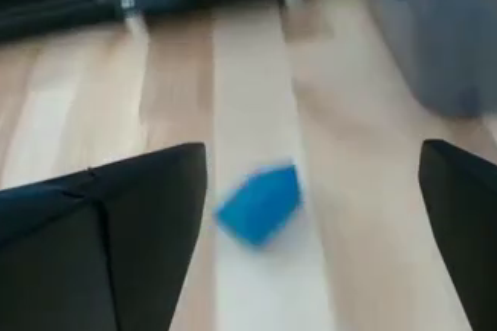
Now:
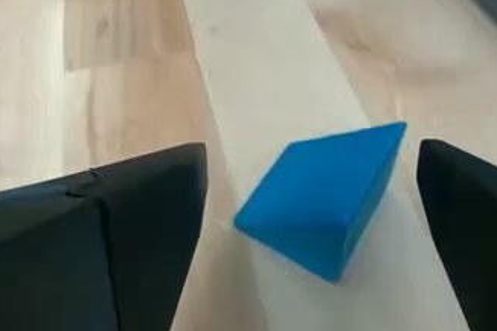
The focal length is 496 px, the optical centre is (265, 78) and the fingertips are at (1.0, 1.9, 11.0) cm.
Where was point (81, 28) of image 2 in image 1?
[151, 94]
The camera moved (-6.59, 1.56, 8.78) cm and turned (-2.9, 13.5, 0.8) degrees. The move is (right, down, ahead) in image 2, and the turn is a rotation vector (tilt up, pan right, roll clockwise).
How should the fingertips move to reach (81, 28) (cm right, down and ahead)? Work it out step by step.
Same point in image 1: (151, 94)
Lens distortion: small
Without the rotation = (151, 94) rotated by (2.9, -13.5, -0.8) degrees = (18, 72)
Parallax in x = 18 - 81 = -63 px
Pixels from centre = 18 - 265 = -247 px
Depth = (focal length * move right - pixels from centre * move ahead) / parallax = (496 * (-6.59) - (-247) * 8.78) / (-63) = (-3268.64 - (-2168.66)) / (-63) = -1099.98 / (-63) = 17.5 cm
Right of the camera = (x - centre x) * depth / focal length = (81 - 265) * 17.5 / 496 = -6.5 cm
Down from the camera = (y - centre y) * depth / focal length = (28 - 78) * 17.5 / 496 = -1.8 cm
Offset = (right, down, depth) - fingertips = (-6.5, -1.8, 17.5) - (1.0, 1.9, 11.0) = (-7.5, -3.7, 6.5) cm
Between the fingers? no
